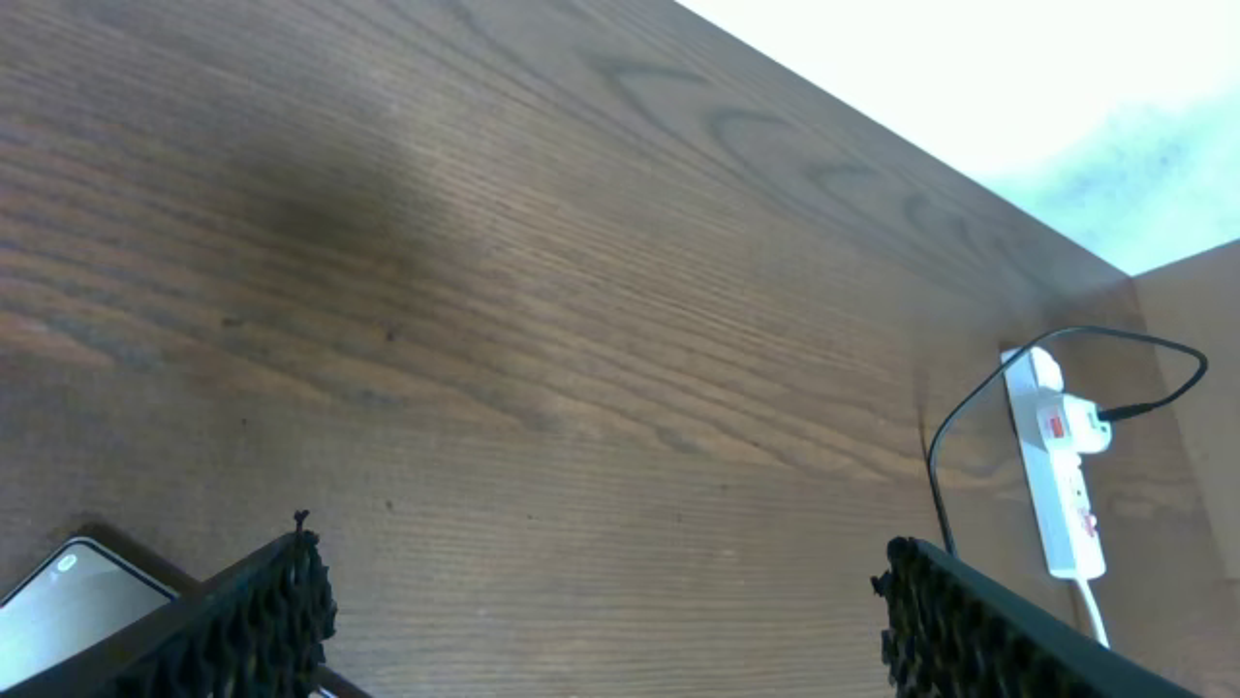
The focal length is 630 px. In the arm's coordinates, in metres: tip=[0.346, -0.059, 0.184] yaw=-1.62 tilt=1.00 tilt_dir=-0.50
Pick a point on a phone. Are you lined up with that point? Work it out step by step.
Phone: pixel (84, 594)
Going straight down, the gripper lands at: (344, 598)
Gap right in the picture ≈ -0.079 m
Gap up in the picture ≈ -0.001 m
Picture right, in the arm's axes = (cos(yaw), sin(yaw)) = (cos(-1.62), sin(-1.62)) = (-0.049, -0.999)
Picture up, in the arm's axes = (-sin(yaw), cos(yaw)) = (0.999, -0.049)
Move = gap right * picture right + gap up * picture up = -0.079 * (-0.049, -0.999) + (-0.001) * (0.999, -0.049) = (0.003, 0.079) m
Target = tip + move = (0.346, -0.059) + (0.003, 0.079) = (0.349, 0.020) m
Length of the move = sqrt(0.003^2 + 0.079^2) = 0.079 m
Lined up (within 0.02 m)? 0.079 >= 0.02, so no
